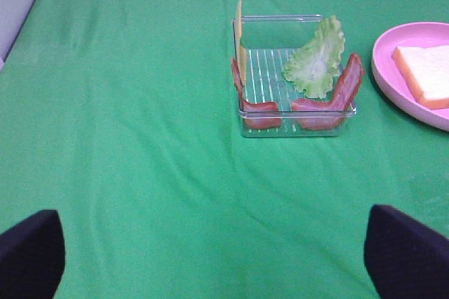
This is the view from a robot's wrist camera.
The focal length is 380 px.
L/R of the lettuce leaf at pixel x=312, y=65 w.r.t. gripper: right
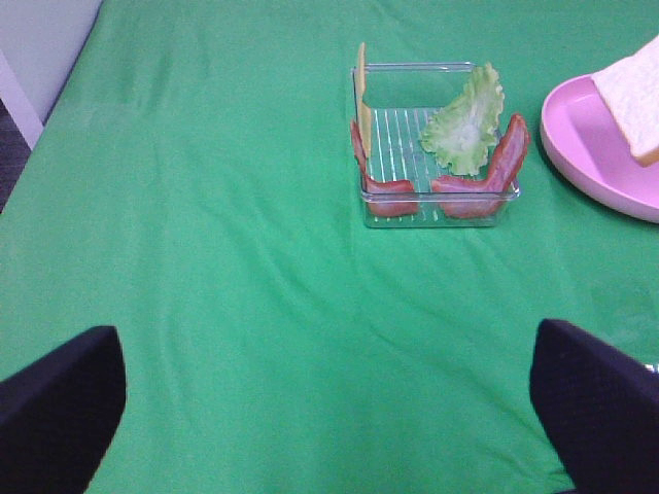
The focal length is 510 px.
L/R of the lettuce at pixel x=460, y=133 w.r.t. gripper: right
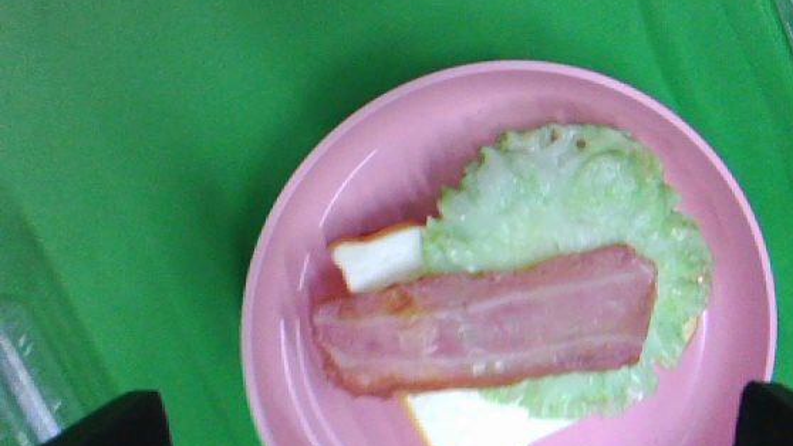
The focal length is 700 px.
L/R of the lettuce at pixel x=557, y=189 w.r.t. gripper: right
